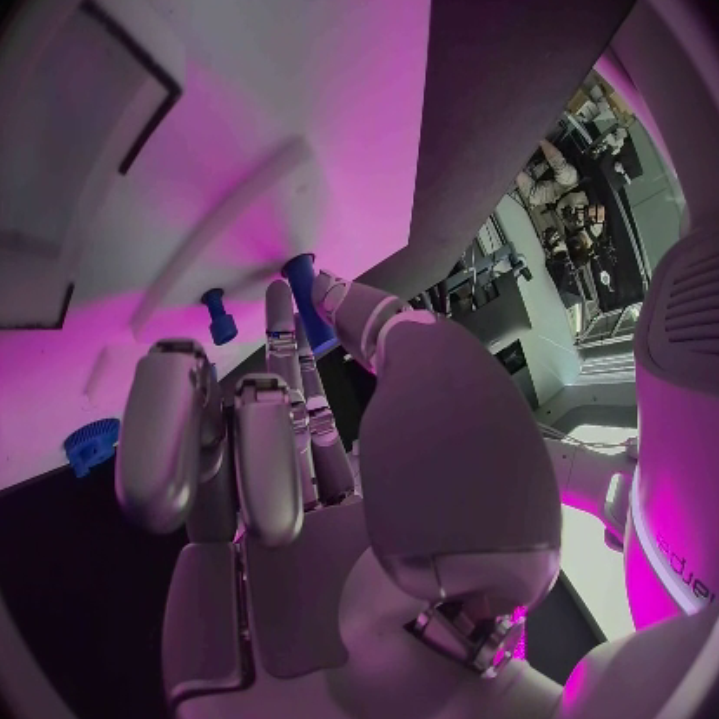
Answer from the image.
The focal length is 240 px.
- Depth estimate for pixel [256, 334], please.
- Pixel [256, 334] sits about 19.3 cm away.
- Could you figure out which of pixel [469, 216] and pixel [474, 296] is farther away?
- Pixel [474, 296] is farther.
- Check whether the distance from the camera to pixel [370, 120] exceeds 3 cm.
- yes
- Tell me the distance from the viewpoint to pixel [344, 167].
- 8.8 cm.
